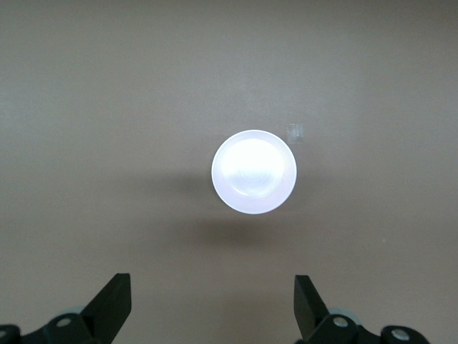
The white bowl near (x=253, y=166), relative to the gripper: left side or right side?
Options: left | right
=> right
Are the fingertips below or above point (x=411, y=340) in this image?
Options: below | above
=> above
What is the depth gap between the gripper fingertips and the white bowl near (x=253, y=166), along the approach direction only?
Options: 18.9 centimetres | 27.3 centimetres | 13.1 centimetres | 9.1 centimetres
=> 27.3 centimetres
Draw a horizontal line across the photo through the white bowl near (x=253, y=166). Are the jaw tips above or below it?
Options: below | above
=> below
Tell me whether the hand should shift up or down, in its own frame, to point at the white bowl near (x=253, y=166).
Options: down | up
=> up
